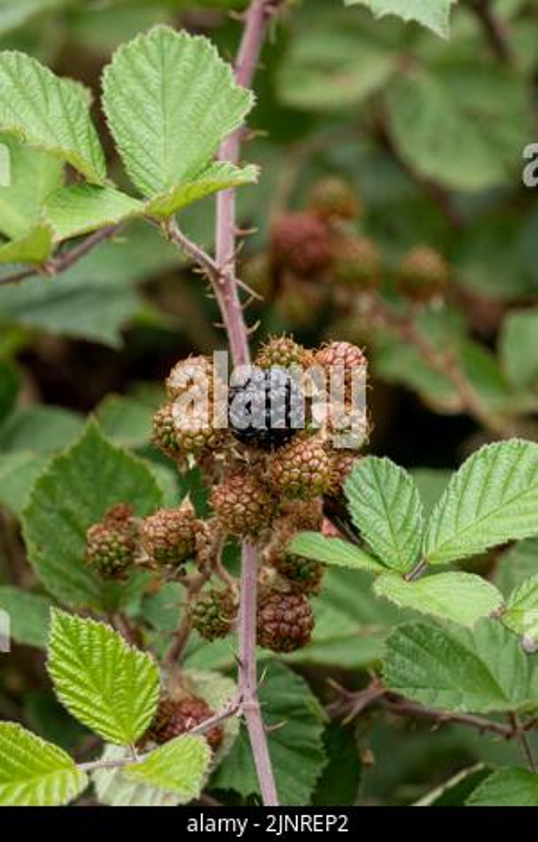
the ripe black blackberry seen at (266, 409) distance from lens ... 0.476 metres.
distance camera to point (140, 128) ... 0.522 metres.
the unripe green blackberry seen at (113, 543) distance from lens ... 0.527 metres.
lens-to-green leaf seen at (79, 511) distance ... 0.570 metres.
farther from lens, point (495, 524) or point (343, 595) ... Point (343, 595).
